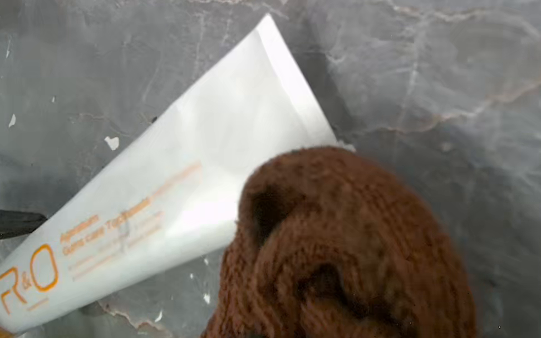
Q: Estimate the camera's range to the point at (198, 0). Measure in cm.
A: ~13.4 centimeters
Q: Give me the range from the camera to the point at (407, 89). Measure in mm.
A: ~88 millimeters
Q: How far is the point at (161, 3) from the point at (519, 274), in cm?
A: ~14.4 centimeters
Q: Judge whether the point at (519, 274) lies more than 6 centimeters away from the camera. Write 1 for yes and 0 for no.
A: 1
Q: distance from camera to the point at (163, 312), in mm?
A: ~144 millimeters
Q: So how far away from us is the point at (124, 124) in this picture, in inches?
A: ~6.4 inches
